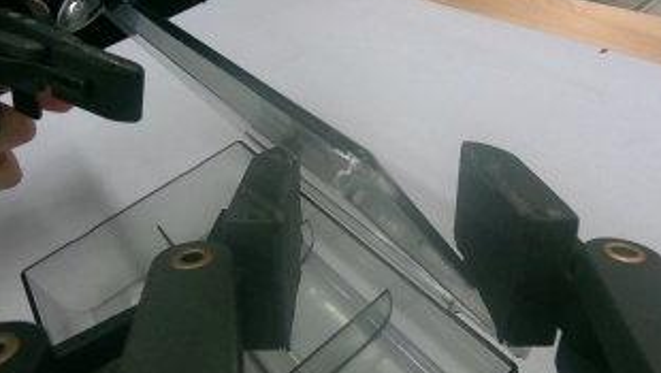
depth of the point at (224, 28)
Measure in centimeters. 48.0
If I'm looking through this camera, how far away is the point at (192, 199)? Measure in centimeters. 25.5
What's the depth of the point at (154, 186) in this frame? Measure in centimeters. 31.8
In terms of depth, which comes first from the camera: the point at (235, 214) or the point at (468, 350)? point at (235, 214)
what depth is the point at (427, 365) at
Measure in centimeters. 19.4
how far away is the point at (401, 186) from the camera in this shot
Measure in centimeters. 27.4
